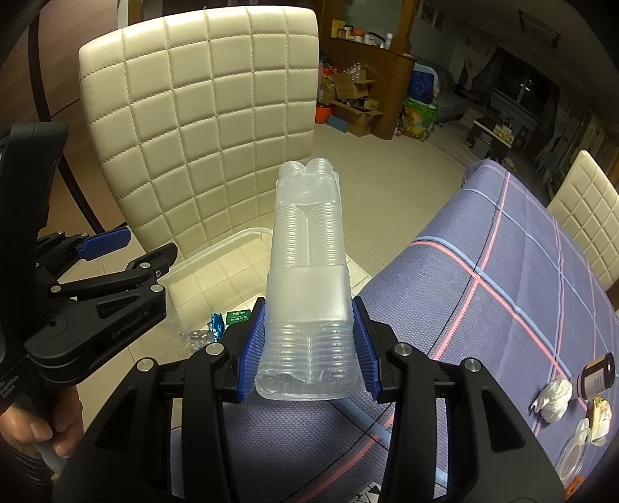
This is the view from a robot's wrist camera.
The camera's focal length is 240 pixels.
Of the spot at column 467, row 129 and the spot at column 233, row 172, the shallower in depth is the spot at column 233, row 172.
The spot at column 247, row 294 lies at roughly 48.0 centimeters from the camera.
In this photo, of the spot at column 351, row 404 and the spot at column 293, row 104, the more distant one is the spot at column 293, row 104.
